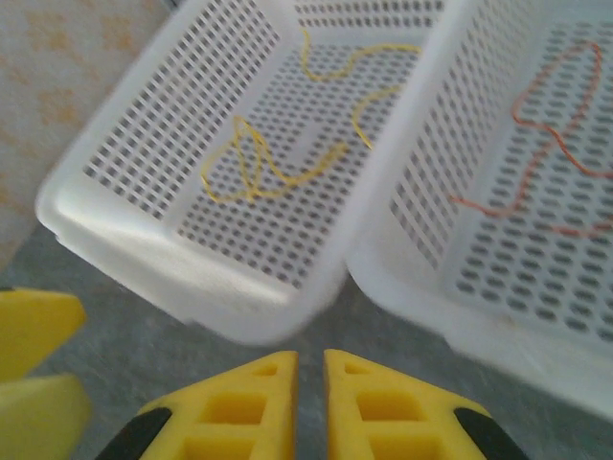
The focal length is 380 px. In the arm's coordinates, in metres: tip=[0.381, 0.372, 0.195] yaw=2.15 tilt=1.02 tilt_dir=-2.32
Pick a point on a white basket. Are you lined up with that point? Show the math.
White basket: pixel (515, 292)
Going straight down, the gripper lands at: (409, 410)
Gap right in the picture: about 0.075 m
Gap up in the picture: about 0.066 m
Picture right, in the arm's axes = (cos(yaw), sin(yaw)) = (cos(2.15), sin(2.15)) = (-0.547, 0.837)
Picture up, in the arm's axes = (-sin(yaw), cos(yaw)) = (-0.837, -0.547)
Move = gap right * picture right + gap up * picture up = 0.075 * (-0.547, 0.837) + 0.066 * (-0.837, -0.547) = (-0.096, 0.027) m
Goal = tip + move = (0.381, 0.372) + (-0.096, 0.027) = (0.285, 0.399) m
Length of the move = sqrt((-0.096)^2 + 0.027^2) = 0.100 m
Lined up (within 0.02 m)? 0.100 >= 0.02, so no
